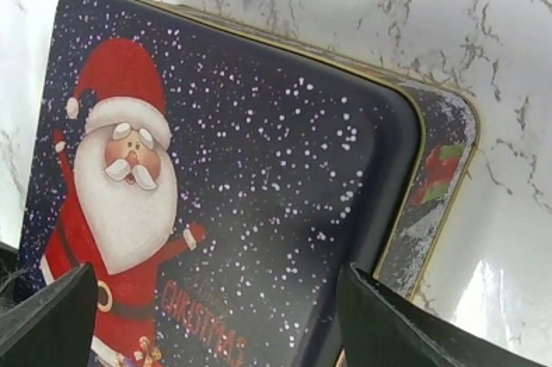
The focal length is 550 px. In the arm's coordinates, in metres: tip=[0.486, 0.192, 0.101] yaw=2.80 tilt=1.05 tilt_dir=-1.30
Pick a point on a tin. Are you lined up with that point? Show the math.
Tin: at (240, 244)
Where the gripper would land if lowered vertically: (267, 269)
Error right in the picture ≈ -0.011 m
Error up in the picture ≈ 0.007 m
Picture right, in the arm's axes = (cos(yaw), sin(yaw)) = (cos(2.80), sin(2.80)) = (-0.942, 0.335)
Picture up, in the arm's axes = (-sin(yaw), cos(yaw)) = (-0.335, -0.942)
Move = error right · picture right + error up · picture up = -0.011 · (-0.942, 0.335) + 0.007 · (-0.335, -0.942) = (0.008, -0.010) m
Goal = tip + move = (0.486, 0.192) + (0.008, -0.010) = (0.494, 0.182) m
Length of the move = √(0.008² + (-0.010)²) = 0.013 m
Lined up (within 0.02 m)? 0.013 < 0.02, so yes
